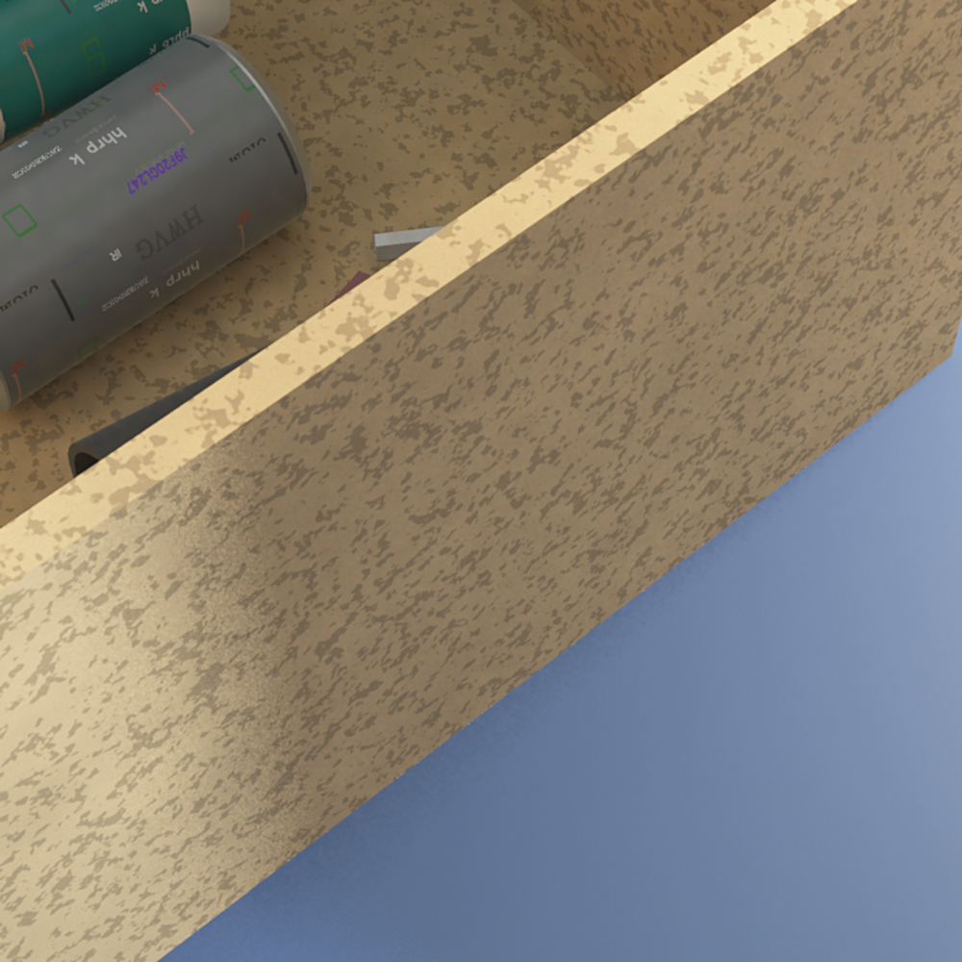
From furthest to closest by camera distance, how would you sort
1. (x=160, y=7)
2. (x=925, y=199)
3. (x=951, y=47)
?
(x=160, y=7) → (x=925, y=199) → (x=951, y=47)

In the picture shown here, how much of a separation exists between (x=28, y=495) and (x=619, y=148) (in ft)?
0.92

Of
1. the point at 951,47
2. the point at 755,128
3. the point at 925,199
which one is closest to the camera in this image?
the point at 755,128

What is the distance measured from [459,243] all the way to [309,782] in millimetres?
193

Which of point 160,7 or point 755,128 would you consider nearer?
point 755,128

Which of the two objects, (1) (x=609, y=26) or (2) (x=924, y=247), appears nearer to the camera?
(2) (x=924, y=247)

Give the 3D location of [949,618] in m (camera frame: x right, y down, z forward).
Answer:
(0.138, 0.040, 0.772)

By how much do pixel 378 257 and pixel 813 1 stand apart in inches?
9.98

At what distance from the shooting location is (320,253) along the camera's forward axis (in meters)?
0.84

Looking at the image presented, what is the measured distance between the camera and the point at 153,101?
78.9 centimetres

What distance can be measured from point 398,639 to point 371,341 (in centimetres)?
13.8

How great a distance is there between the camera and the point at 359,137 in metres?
0.86

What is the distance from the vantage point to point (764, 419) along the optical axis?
750mm

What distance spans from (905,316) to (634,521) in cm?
10.6

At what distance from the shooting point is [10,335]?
76.6 centimetres

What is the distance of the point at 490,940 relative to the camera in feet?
2.37

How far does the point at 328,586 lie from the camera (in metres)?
0.63

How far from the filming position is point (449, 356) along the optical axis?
593mm

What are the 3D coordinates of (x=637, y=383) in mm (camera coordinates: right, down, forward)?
(40, -25, 673)

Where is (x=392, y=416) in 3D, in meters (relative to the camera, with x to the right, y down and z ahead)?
(-0.020, -0.015, 0.594)

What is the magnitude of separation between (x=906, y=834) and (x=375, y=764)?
0.15 meters

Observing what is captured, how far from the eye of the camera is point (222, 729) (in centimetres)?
64.7

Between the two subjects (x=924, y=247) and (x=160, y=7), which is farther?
(x=160, y=7)
